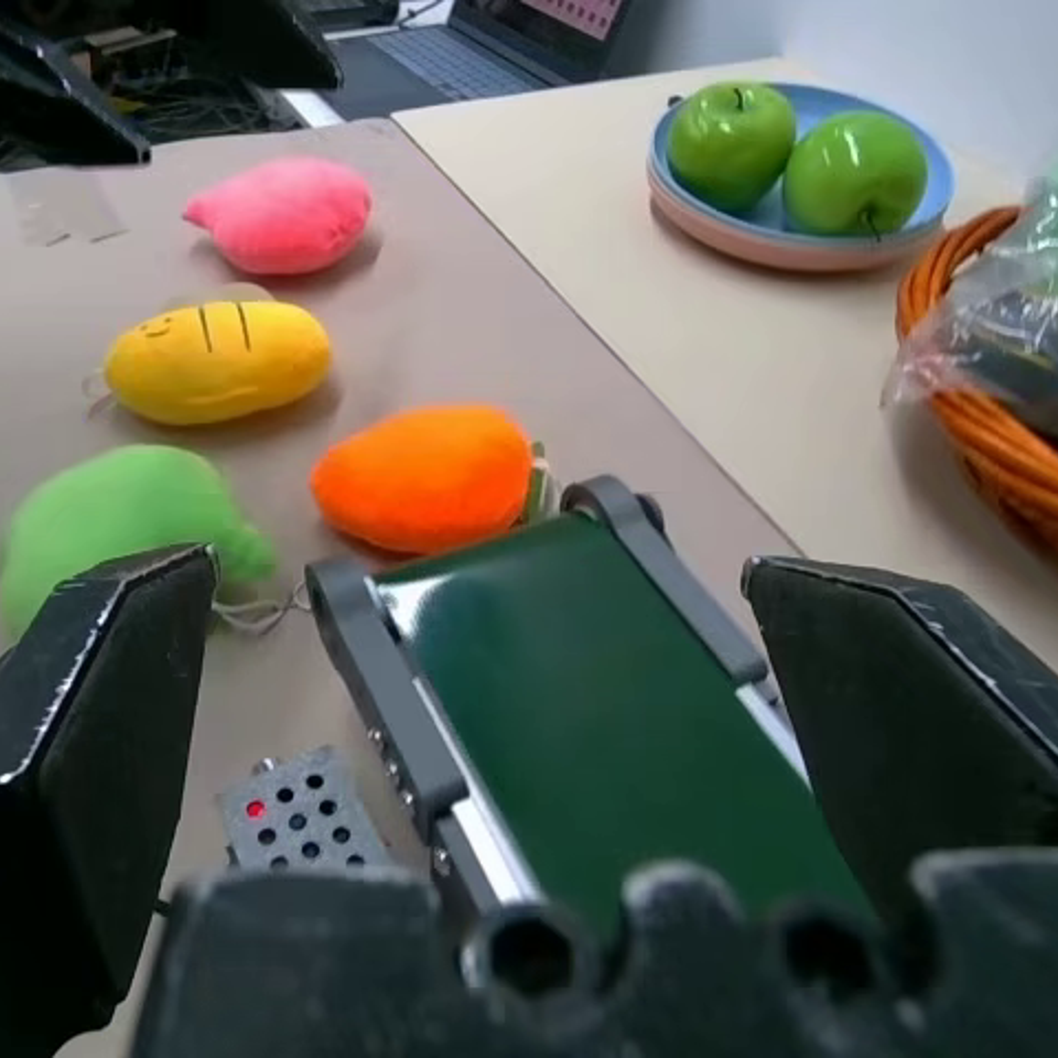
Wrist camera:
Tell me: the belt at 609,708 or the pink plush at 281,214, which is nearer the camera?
belt
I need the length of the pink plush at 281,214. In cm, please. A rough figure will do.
11
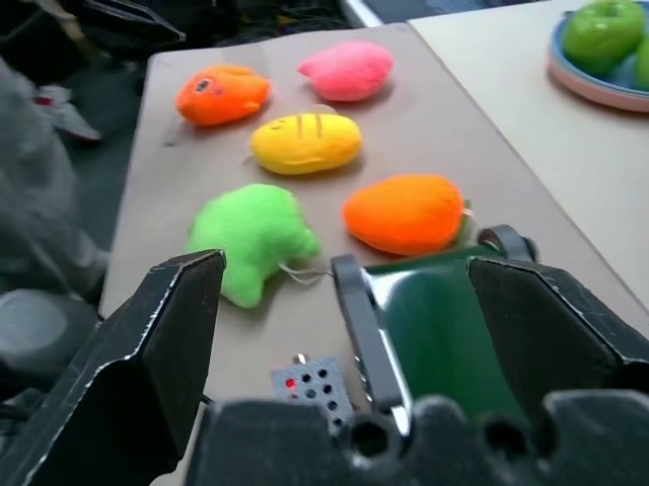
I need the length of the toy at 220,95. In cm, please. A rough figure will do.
11
